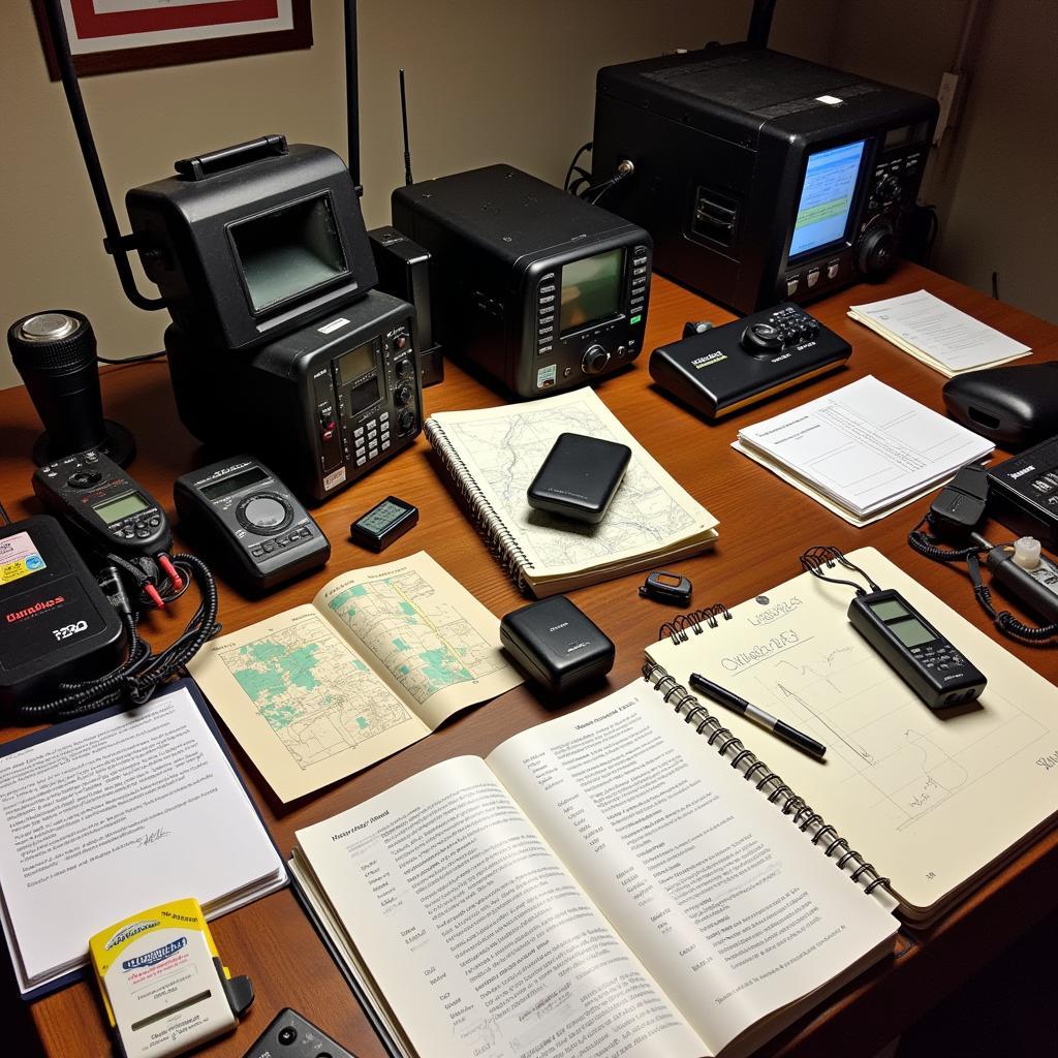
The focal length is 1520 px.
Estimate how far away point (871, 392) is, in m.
1.666
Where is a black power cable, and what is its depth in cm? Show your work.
Pixel: (138, 652)
Opposite edges: (29, 721), (213, 580)
Span in pixels = sqrt((213 - 29)^2 + (721 - 580)^2) = 232 px
Real span: about 19.3 cm
Distance from the camera = focal length * real span / span in pixels = 1520 * 19.3 / 232 = 126.4 cm
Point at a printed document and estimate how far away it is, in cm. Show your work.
Pixel: (863, 448)
Opposite edges: (736, 446), (992, 450)
Span in pixels = sqrt((992 - 736)^2 + (450 - 446)^2) = 256 px
Real span: about 26.4 cm
Distance from the camera = focal length * real span / span in pixels = 1520 * 26.4 / 256 = 156.8 cm
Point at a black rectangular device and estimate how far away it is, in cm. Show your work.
Pixel: (760, 168)
Opposite edges: (596, 136), (913, 200)
Span in pixels = sqrt((913 - 596)^2 + (200 - 136)^2) = 323 px
Real span: about 37.9 cm
Distance from the camera = focal length * real span / span in pixels = 1520 * 37.9 / 323 = 178.4 cm
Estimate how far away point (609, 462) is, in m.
1.469
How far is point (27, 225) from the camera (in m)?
1.704
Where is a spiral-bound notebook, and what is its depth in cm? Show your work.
Pixel: (549, 537)
Opposite edges: (427, 434), (697, 553)
Span in pixels = sqrt((697 - 427)^2 + (553 - 434)^2) = 295 px
Real span: about 28.2 cm
Distance from the camera = focal length * real span / span in pixels = 1520 * 28.2 / 295 = 145.3 cm
